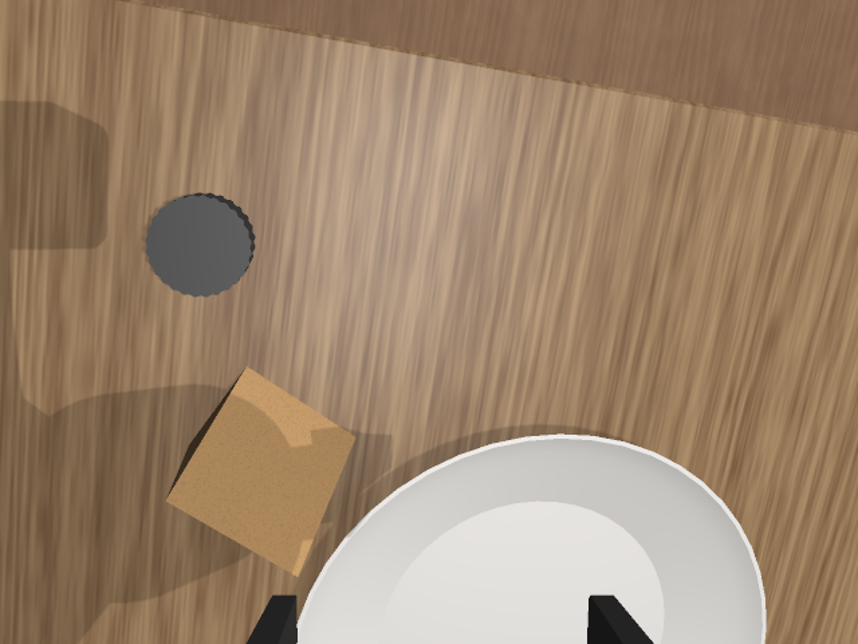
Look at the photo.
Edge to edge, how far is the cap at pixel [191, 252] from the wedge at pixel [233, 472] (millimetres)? 38 mm
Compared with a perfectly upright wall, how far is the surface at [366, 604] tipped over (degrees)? 64°
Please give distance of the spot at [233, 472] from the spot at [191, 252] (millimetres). 91 mm
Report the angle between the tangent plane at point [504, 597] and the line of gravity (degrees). 90°
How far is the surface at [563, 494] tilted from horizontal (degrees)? 25°
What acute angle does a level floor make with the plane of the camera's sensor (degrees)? 15°
